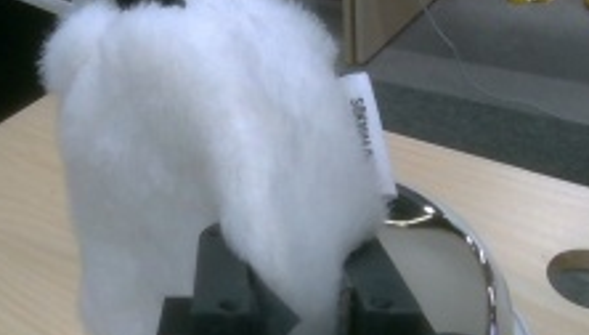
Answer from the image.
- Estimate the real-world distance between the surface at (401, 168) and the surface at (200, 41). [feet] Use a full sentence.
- The actual distance between the surface at (401, 168) and the surface at (200, 41) is close to 1.3 feet.
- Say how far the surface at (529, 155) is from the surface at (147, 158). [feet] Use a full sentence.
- The vector from the surface at (529, 155) to the surface at (147, 158) has a length of 5.0 feet.
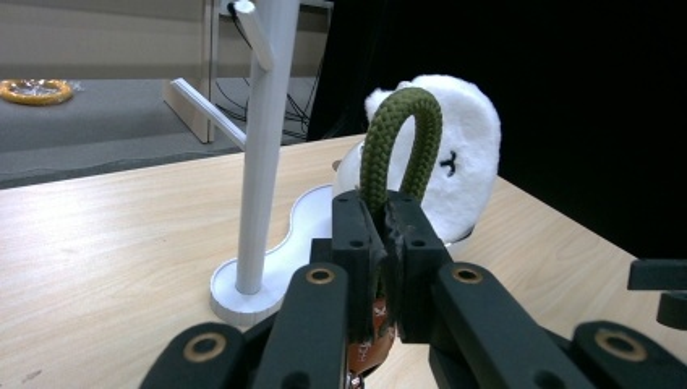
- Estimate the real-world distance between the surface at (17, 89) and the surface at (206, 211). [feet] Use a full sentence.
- The actual distance between the surface at (17, 89) and the surface at (206, 211) is close to 6.4 feet.
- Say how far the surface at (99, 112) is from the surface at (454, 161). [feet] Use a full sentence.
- The vector from the surface at (99, 112) to the surface at (454, 161) has a length of 6.5 feet.
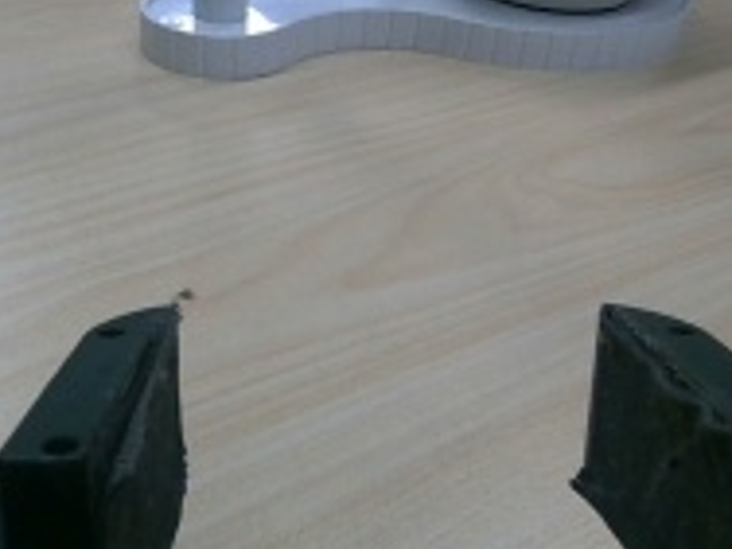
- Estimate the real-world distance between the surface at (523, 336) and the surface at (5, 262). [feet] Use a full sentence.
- The actual distance between the surface at (523, 336) and the surface at (5, 262) is close to 0.4 feet.
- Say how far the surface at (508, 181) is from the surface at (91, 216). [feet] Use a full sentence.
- The vector from the surface at (508, 181) to the surface at (91, 216) has a length of 0.4 feet.
